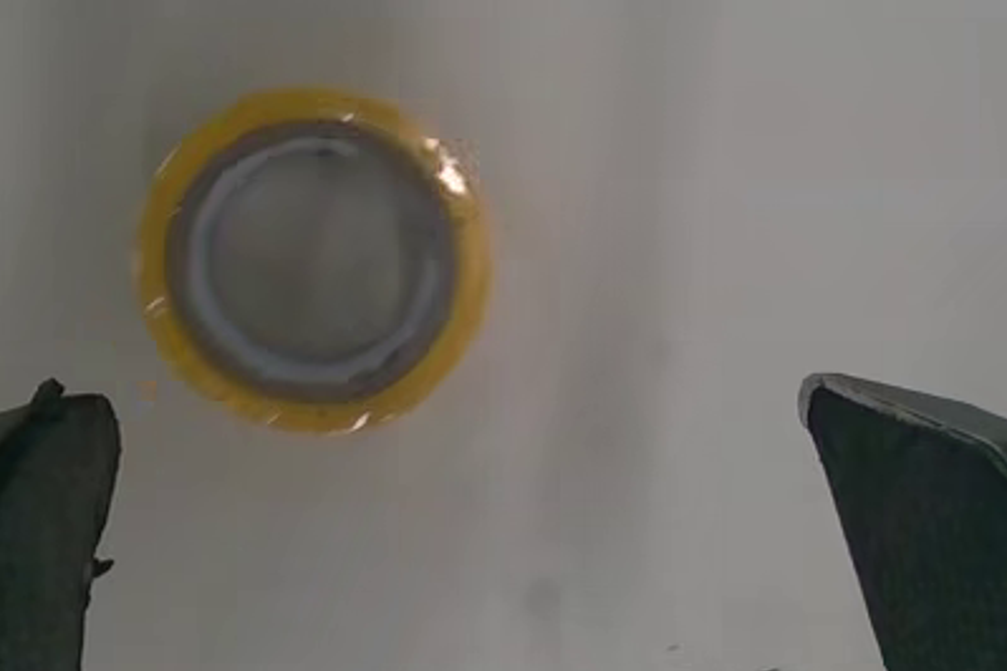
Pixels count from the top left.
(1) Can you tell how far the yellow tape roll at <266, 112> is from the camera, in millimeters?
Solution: It's 132 mm away.
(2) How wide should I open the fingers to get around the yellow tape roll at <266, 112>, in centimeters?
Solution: About 4.7 cm.
